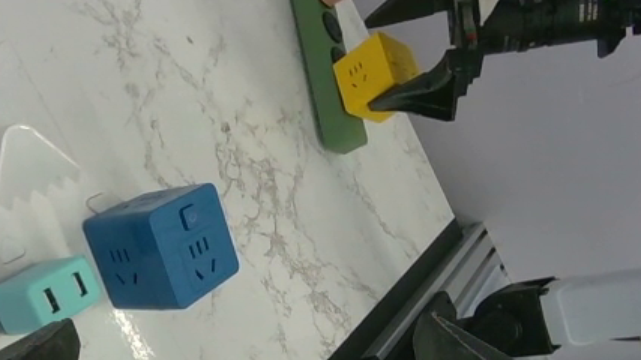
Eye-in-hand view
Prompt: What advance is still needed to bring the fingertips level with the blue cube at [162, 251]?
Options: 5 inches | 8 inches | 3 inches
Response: 5 inches

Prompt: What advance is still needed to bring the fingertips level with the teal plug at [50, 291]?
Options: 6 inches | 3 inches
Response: 3 inches

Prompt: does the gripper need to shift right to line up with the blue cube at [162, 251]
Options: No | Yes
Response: No

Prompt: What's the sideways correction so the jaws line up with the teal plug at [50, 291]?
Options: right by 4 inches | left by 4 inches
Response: left by 4 inches

